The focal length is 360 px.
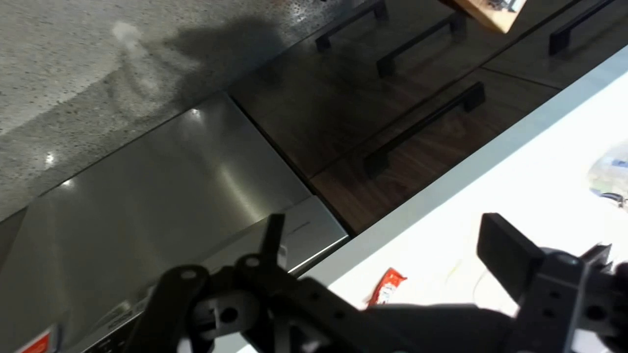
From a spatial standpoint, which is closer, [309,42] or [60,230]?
[60,230]

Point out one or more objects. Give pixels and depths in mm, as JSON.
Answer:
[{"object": "dishwasher", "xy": [147, 211], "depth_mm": 688}]

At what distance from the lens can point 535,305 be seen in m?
0.087

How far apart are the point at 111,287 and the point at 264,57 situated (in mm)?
776

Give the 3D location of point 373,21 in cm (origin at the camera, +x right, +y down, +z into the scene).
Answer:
(15.3, -41.5, 95.4)

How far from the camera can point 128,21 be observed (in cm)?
91.8

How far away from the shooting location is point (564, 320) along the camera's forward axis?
82mm

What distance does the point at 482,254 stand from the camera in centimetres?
15.7

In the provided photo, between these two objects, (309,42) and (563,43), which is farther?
(309,42)

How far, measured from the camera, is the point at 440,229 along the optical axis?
45.4 cm

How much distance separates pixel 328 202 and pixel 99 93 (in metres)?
0.795

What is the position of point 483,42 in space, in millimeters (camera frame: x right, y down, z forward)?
(311, -252, 668)

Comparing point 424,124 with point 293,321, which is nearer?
point 293,321

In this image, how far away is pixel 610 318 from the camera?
0.112 metres

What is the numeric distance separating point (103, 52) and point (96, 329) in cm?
73.5

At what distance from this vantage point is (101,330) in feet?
1.543

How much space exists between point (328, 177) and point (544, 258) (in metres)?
0.443

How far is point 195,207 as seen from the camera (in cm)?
63.3
